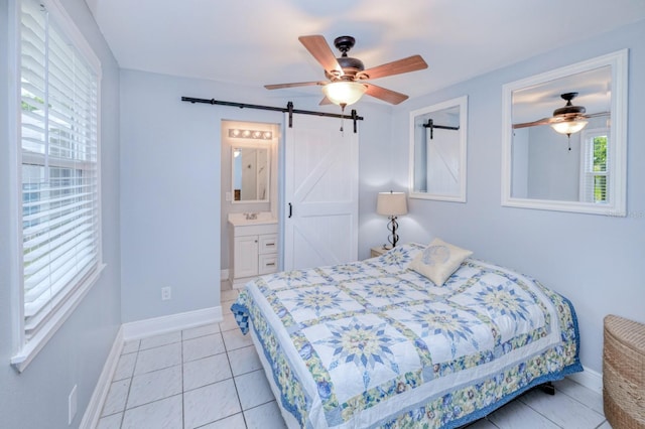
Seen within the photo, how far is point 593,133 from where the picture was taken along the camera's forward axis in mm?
2234

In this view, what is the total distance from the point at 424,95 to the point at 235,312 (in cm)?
311

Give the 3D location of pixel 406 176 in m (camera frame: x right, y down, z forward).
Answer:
(1.07, -0.48, 3.94)

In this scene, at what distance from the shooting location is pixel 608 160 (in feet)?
7.03

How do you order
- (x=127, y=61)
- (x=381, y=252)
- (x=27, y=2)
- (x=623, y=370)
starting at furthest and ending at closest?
(x=381, y=252)
(x=127, y=61)
(x=623, y=370)
(x=27, y=2)

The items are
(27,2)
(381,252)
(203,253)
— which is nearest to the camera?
(27,2)

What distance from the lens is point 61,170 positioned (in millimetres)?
1576

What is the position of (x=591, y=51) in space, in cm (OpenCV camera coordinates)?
(193, -117, 222)

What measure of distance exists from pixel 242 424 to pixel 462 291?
173 cm

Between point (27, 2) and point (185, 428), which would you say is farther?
point (185, 428)

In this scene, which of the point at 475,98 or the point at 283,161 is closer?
the point at 475,98

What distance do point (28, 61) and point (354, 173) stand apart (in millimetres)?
3169

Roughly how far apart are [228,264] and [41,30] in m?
3.72

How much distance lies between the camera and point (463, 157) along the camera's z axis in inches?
124

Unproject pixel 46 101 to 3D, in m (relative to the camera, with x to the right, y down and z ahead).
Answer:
(-1.15, -0.47, 1.30)

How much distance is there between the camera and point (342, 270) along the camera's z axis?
9.27 ft

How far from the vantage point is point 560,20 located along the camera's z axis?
6.64ft

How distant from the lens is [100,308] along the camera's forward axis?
2172 mm

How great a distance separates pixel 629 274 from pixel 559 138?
3.56 ft

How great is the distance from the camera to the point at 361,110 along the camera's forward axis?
394 centimetres

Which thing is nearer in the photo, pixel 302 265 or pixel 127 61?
pixel 127 61

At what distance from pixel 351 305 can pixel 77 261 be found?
5.31 feet

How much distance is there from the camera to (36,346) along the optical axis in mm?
1145
